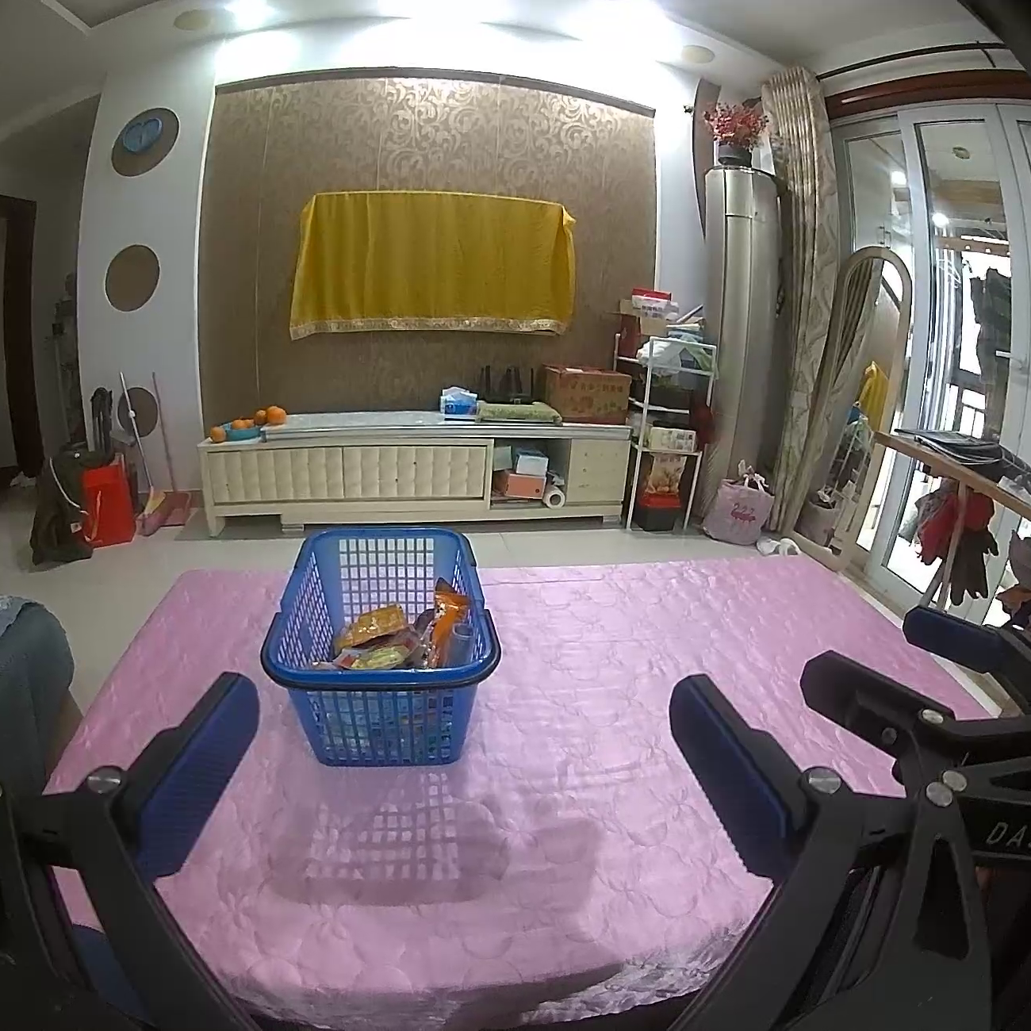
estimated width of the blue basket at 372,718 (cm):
17.5
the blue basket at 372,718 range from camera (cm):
34.2
